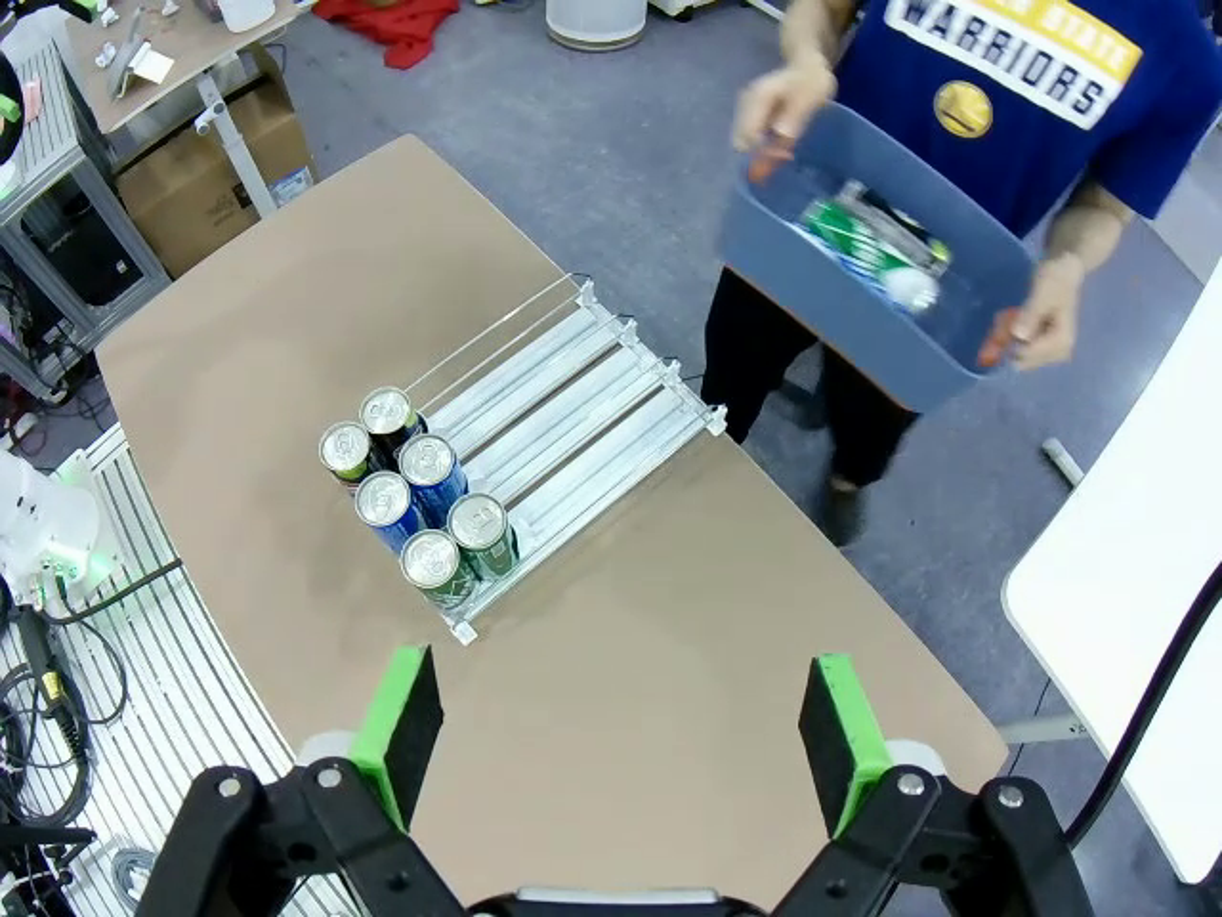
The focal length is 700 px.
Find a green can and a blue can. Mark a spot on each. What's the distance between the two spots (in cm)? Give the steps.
Green can: at (482, 530), depth ≈ 59.1 cm
Blue can: at (430, 467), depth ≈ 61.0 cm
Difference across the image ≈ 7.4 cm
Depth difference = 61.0 - 59.1 = 1.9 cm
Total distance = √(difference across the image² + depth difference²) = √(7.4² + 1.9²) = 7.6 cm
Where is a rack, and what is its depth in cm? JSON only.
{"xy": [562, 419], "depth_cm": 78.1}
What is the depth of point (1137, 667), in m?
0.707
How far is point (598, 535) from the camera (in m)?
0.736
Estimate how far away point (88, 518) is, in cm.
81.4
